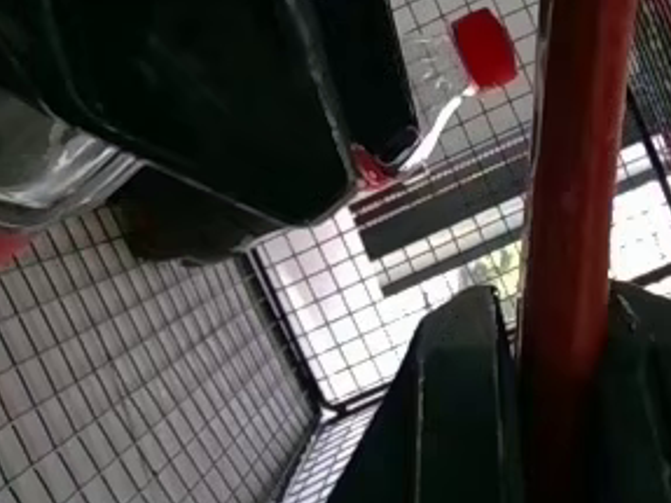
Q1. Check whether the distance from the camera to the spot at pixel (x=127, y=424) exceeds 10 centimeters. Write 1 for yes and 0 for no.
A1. 1

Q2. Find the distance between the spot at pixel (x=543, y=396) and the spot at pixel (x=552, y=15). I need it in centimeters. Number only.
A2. 3.2

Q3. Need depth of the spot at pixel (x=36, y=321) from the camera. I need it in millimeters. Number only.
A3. 271

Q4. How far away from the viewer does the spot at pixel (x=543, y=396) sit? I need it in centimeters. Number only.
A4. 7.7

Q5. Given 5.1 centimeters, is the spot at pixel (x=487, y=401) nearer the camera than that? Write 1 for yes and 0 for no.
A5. 0

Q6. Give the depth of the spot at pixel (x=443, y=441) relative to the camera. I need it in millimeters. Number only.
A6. 69

